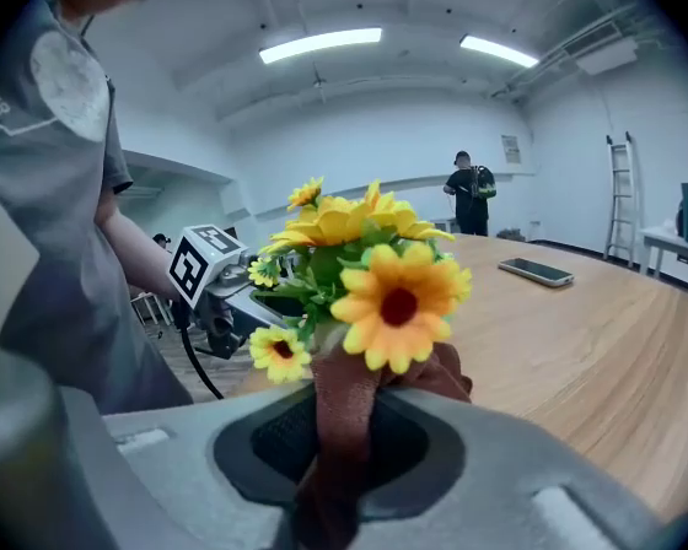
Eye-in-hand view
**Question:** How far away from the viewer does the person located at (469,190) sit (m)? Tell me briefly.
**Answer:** Around 2.1m.

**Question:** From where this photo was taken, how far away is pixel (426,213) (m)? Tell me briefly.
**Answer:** Estimated at 2.9m.

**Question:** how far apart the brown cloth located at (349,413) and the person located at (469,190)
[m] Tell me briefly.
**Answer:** 2.8m or so.

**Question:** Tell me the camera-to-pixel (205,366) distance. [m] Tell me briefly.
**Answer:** About 1.6m.

